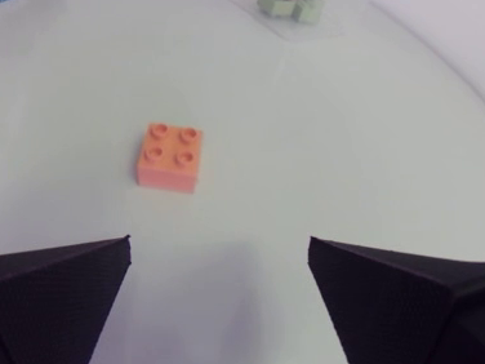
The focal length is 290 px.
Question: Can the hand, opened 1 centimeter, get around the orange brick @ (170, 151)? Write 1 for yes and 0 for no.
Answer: 0

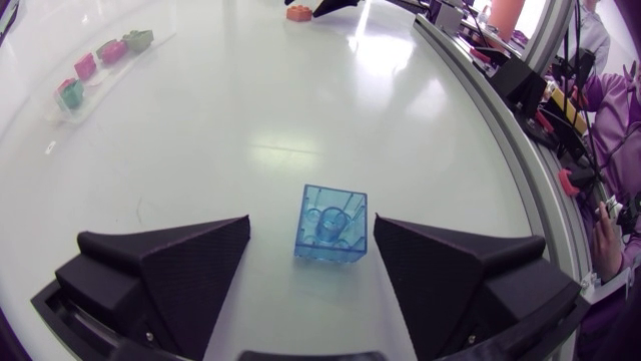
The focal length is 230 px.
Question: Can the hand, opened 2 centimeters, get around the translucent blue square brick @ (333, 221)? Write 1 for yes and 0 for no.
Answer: 0

